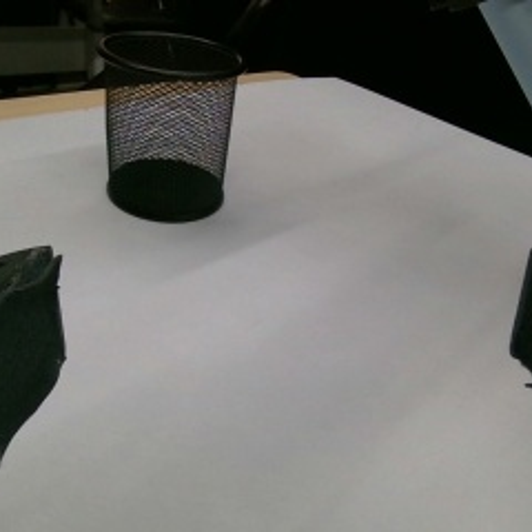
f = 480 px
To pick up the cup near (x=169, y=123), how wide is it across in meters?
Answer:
Approx. 0.076 metres
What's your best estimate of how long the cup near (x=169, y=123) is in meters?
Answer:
Approx. 0.124 metres
